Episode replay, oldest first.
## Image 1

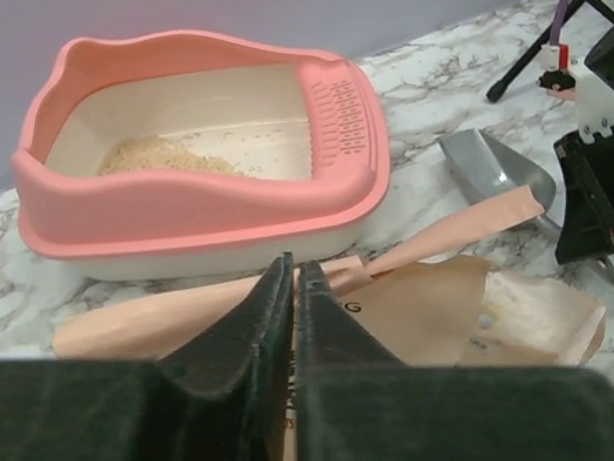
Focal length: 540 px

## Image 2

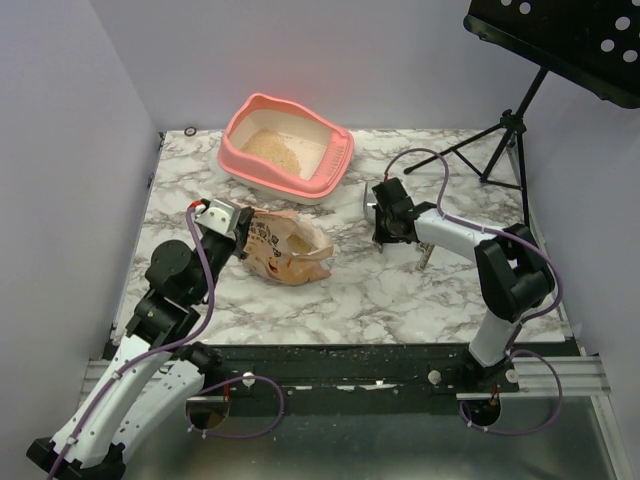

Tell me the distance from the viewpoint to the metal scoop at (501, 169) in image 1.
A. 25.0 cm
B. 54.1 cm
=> B
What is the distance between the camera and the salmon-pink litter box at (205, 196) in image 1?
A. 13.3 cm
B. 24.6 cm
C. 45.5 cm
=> C
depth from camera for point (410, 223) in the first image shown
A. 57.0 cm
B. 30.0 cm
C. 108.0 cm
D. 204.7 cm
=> A
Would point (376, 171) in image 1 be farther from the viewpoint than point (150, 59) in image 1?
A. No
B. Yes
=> A
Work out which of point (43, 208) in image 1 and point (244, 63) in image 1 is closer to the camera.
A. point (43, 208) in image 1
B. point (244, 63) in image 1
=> A
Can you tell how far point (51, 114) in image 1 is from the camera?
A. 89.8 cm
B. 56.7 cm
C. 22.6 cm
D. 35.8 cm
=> B
